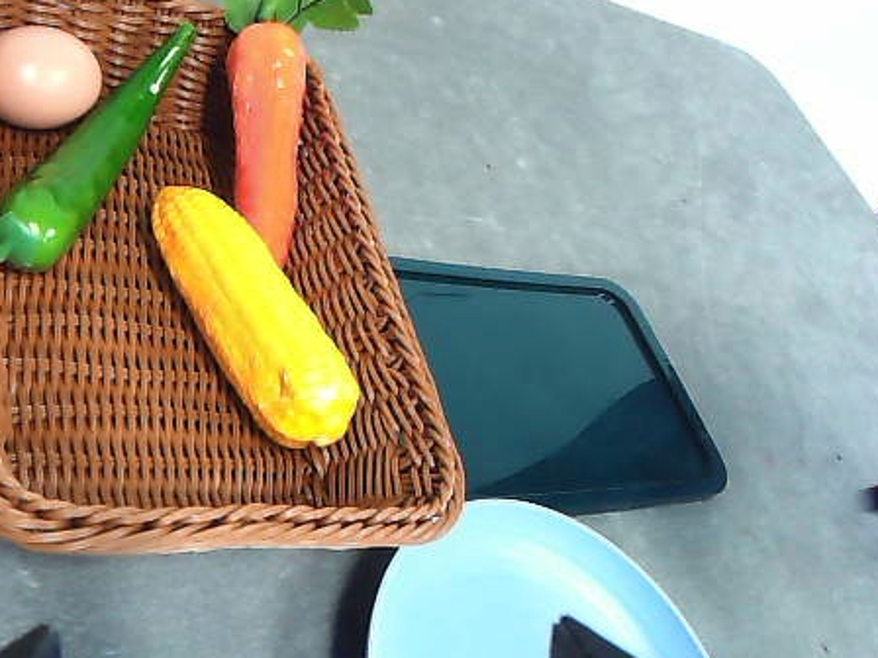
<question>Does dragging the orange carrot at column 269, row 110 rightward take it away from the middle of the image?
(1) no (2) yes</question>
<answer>(1) no</answer>
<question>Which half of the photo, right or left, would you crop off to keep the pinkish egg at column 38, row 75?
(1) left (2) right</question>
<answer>(2) right</answer>
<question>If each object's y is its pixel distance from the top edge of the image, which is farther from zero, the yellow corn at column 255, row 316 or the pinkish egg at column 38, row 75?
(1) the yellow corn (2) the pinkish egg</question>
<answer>(1) the yellow corn</answer>
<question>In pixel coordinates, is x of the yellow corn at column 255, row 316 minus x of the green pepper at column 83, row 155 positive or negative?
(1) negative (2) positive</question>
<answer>(2) positive</answer>
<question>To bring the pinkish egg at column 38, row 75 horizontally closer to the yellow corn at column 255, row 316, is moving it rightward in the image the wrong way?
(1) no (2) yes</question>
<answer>(1) no</answer>
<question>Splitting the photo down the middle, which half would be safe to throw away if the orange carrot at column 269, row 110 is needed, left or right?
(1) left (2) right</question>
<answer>(2) right</answer>
